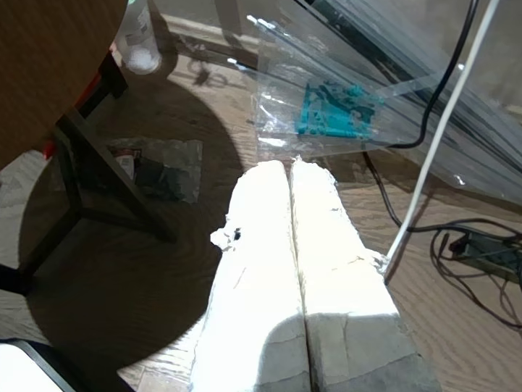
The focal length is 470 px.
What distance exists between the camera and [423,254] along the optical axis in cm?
68.7

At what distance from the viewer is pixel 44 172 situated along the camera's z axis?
0.739 metres

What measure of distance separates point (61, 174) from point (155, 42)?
0.894 ft

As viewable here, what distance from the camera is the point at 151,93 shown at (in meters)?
0.779

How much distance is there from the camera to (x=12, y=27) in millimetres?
213

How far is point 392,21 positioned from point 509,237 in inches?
14.24

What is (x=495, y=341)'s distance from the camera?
655 millimetres

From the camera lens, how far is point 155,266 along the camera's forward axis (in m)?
0.684

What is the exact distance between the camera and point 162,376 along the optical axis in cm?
64.1

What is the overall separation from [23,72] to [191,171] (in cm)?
50.5

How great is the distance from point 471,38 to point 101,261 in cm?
58.2

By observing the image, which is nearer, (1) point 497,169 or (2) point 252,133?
(1) point 497,169

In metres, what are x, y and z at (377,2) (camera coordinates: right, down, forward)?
(0.132, -0.222, 0.545)

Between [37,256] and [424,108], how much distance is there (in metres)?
0.557

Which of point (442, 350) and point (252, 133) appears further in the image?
point (252, 133)

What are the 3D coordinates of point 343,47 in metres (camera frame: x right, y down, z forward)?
(0.095, -0.174, 0.555)

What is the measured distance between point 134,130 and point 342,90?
36.1 cm

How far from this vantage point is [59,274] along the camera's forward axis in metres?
0.682

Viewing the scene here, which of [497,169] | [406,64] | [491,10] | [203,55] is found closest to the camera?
[491,10]

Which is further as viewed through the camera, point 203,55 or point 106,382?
point 203,55

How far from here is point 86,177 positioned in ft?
2.364

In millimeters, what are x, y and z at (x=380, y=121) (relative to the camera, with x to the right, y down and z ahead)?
(147, -93, 593)

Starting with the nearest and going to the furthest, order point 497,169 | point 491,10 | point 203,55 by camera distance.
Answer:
point 491,10, point 497,169, point 203,55
